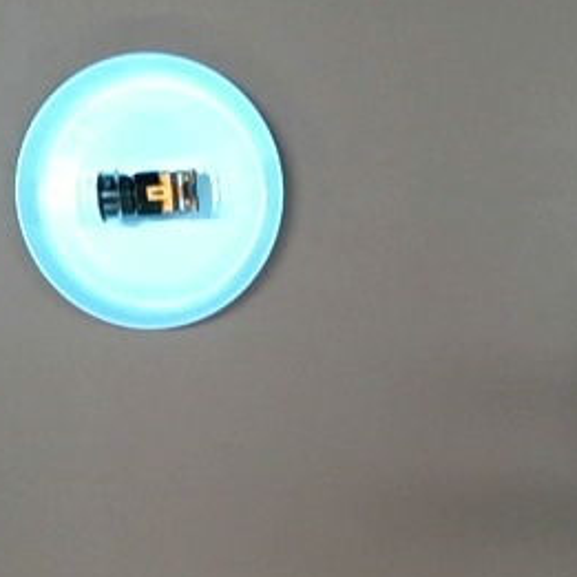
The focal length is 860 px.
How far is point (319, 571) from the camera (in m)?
0.64
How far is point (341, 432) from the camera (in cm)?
61.9
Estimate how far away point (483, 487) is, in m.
0.62
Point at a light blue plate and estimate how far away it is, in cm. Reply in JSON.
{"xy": [133, 113], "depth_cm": 58.4}
